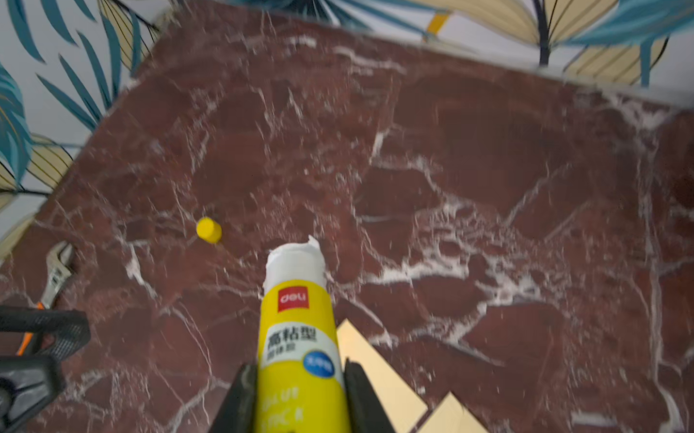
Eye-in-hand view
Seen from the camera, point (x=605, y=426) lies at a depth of 35cm.
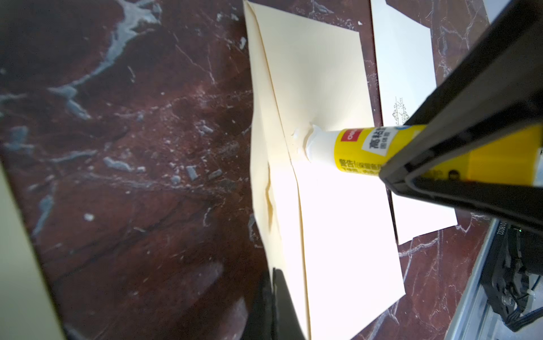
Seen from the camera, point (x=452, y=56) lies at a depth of 26cm.
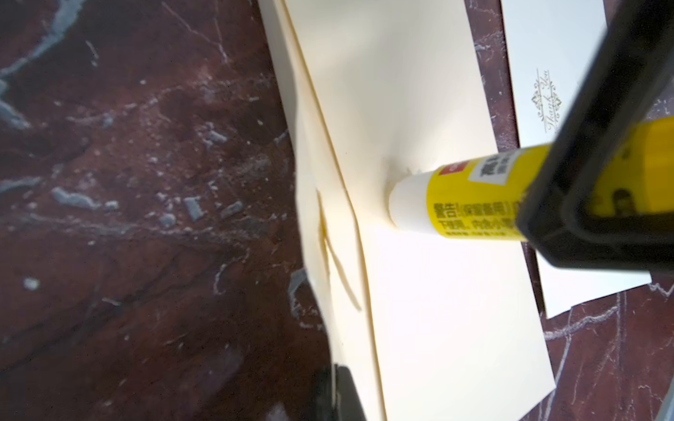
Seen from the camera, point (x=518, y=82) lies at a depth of 18cm.
